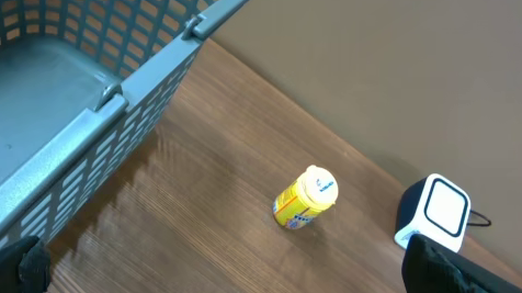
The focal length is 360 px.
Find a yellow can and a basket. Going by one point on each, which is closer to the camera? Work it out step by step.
Yellow can: at (309, 195), depth ≈ 46.6 cm
Basket: at (44, 25), depth ≈ 51.3 cm
Depths: 46.6 < 51.3
Closer: yellow can
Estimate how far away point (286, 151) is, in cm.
62.8
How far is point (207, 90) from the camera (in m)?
0.646
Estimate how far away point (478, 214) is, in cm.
66.7
